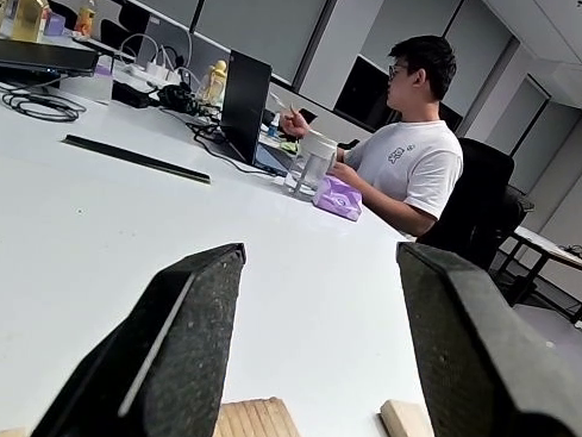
How far does the spot at pixel (119, 189) lie from the point of view of this shot? Round it.
about 47 cm

How far does the spot at pixel (5, 369) lie from the point of view of this shot? Round it.
about 20 cm

How far does the spot at pixel (14, 267) lie from the point of view of this shot? Round it.
about 28 cm

